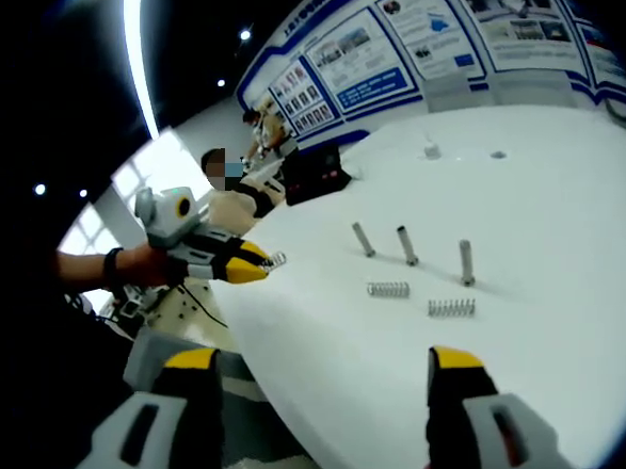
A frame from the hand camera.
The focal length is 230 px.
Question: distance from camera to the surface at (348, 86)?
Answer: The depth is 2261 mm.

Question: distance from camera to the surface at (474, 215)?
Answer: The depth is 269 mm.

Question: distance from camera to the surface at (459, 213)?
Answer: The depth is 290 mm.

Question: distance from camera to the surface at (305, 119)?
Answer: The depth is 3212 mm.

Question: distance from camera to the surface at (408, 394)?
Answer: The depth is 147 mm.

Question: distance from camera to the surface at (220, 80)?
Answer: The depth is 3181 mm.

